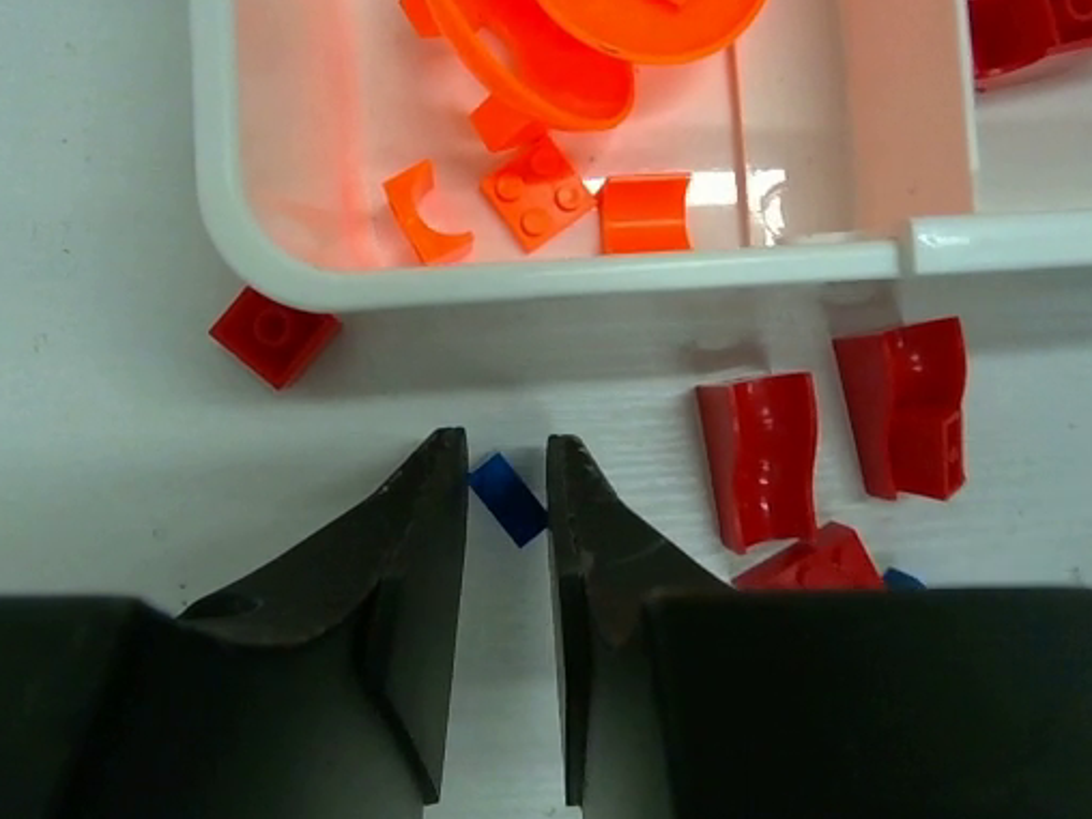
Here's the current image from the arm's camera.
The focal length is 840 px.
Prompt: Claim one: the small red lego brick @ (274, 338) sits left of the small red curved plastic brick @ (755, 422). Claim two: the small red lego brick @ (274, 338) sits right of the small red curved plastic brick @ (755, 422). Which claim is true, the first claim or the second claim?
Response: the first claim

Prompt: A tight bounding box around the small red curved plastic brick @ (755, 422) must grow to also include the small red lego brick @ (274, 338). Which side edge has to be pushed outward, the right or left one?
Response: left

